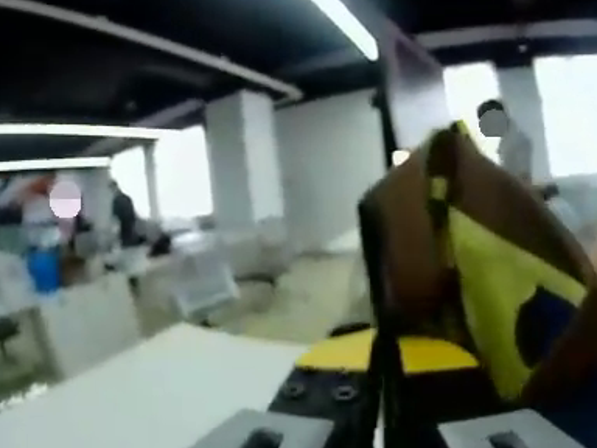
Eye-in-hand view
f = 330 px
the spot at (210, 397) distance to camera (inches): 28.6
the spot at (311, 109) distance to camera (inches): 213.1
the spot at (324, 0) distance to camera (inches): 80.3
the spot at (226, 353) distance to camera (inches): 37.6
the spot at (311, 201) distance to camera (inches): 221.9
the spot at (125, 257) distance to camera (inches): 114.0
